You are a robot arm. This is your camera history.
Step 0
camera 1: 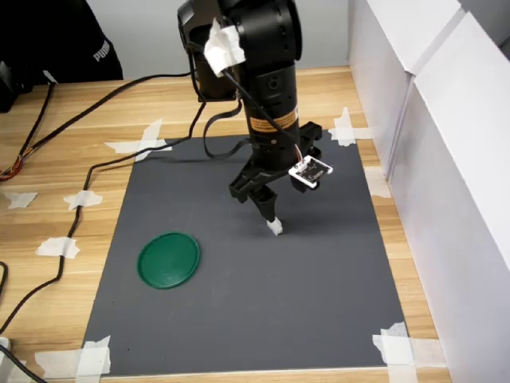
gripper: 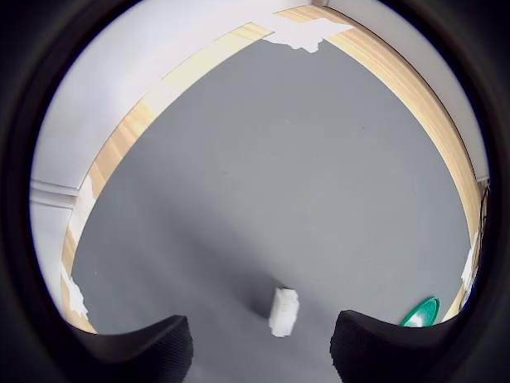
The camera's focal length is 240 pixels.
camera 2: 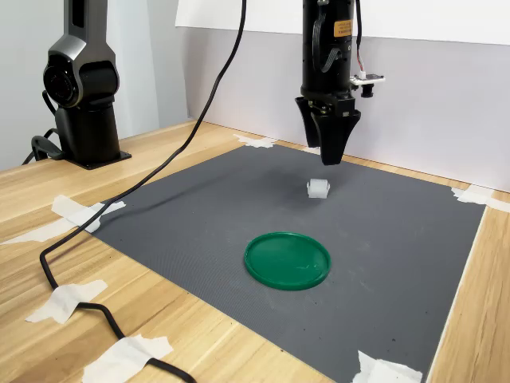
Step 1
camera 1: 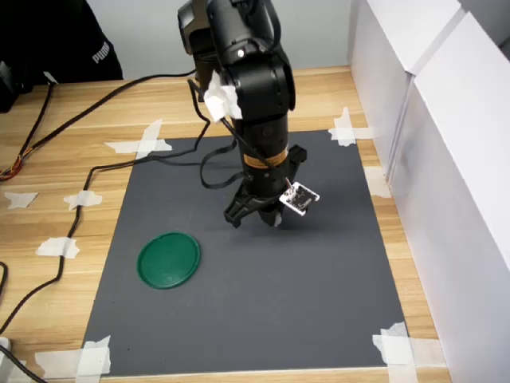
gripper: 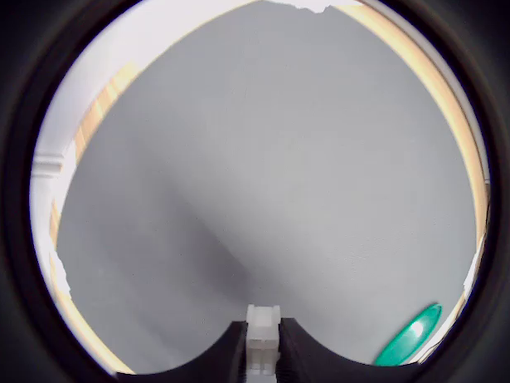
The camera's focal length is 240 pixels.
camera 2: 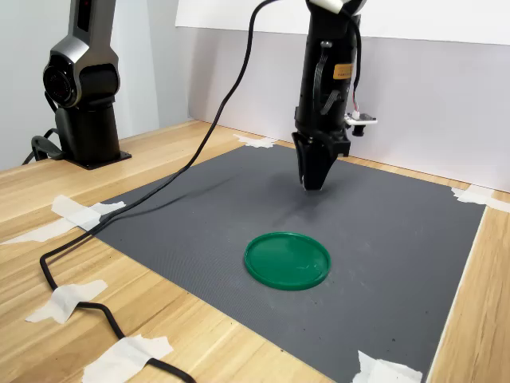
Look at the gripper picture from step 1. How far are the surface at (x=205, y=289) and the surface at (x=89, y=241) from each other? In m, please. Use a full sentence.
Measured in 3D, the distance from the surface at (x=205, y=289) to the surface at (x=89, y=241) is 0.091m.
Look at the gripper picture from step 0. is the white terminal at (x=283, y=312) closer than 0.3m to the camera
yes
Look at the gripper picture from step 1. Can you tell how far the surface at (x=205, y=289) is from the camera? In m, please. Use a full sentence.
The camera depth at the surface at (x=205, y=289) is 0.107m.
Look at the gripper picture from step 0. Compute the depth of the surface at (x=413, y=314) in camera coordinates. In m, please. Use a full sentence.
The photo places the surface at (x=413, y=314) at a depth of 0.115m.
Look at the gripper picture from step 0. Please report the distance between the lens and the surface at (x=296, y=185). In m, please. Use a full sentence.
The estimated depth of the surface at (x=296, y=185) from the camera is 0.137m.
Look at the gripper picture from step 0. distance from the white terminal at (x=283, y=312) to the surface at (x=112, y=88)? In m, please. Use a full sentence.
The distance from the white terminal at (x=283, y=312) to the surface at (x=112, y=88) is 0.179m.
